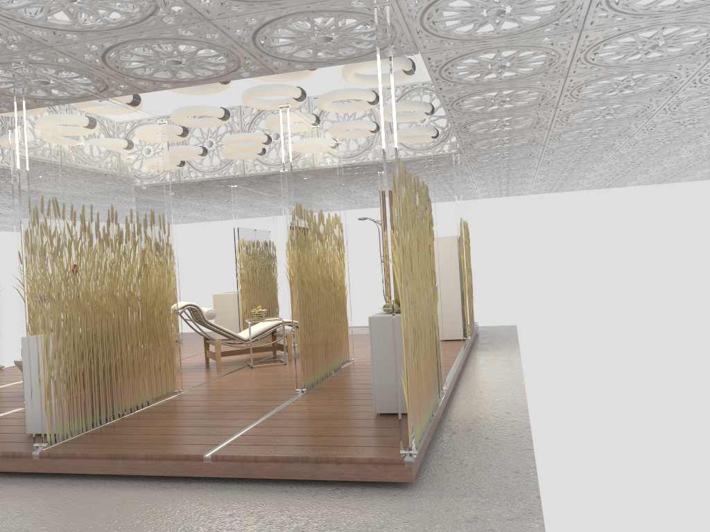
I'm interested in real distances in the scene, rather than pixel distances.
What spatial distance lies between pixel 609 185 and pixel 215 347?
39.0ft

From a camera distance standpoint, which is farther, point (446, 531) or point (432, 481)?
point (432, 481)

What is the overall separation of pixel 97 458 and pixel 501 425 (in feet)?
9.39

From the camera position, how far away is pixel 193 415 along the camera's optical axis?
4875 millimetres

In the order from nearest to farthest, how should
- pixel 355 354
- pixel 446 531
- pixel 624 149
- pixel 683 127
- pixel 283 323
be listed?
pixel 446 531 → pixel 283 323 → pixel 355 354 → pixel 683 127 → pixel 624 149

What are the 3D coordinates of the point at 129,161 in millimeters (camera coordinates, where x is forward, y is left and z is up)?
(5225, 1918, 893)

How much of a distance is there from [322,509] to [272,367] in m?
4.01

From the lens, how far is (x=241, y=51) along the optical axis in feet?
15.4

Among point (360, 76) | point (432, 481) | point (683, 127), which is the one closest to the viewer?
point (432, 481)

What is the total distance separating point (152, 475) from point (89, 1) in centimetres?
293

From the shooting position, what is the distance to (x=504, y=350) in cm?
859

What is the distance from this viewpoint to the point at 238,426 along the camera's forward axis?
4451 mm

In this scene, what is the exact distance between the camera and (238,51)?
4675 mm

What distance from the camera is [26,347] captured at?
178 inches

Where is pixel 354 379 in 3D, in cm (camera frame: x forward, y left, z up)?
(605, 0, -112)

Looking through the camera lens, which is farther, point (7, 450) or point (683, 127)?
point (683, 127)

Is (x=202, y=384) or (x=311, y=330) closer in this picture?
(x=311, y=330)

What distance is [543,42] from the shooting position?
4892mm

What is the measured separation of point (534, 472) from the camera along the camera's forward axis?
3597mm

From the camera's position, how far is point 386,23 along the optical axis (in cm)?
378

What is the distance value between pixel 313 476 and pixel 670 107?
6.31 metres

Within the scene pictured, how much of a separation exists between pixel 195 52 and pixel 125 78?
2.88ft

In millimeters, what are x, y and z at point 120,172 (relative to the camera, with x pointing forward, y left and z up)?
(5091, 1943, 772)
